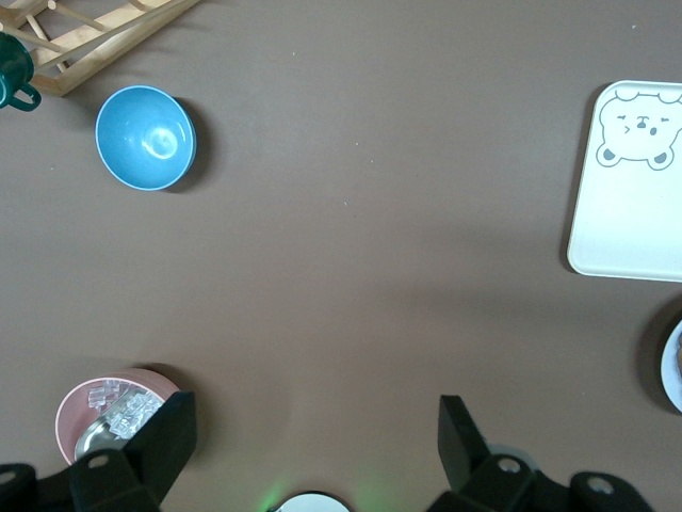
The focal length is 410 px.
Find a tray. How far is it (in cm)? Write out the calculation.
Pixel: (626, 232)
Edges: (624, 81), (624, 277)
Span in pixels = 277 − 81 = 196 px
True span ≈ 27.3 cm
Depth = focal length × true span / span in pixels = 410 × 27.3 / 196 = 57.1 cm
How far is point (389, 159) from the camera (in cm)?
59.1
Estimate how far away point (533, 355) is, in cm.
64.2
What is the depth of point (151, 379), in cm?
63.8
